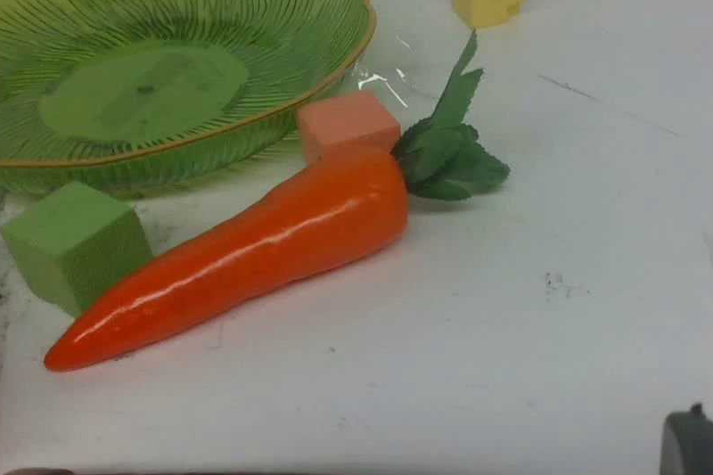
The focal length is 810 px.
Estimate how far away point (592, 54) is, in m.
0.447
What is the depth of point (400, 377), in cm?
28.5
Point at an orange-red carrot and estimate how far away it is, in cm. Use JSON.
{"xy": [331, 215], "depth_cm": 30.5}
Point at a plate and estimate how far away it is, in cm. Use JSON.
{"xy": [113, 66], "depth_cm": 44.2}
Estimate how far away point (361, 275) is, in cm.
32.3
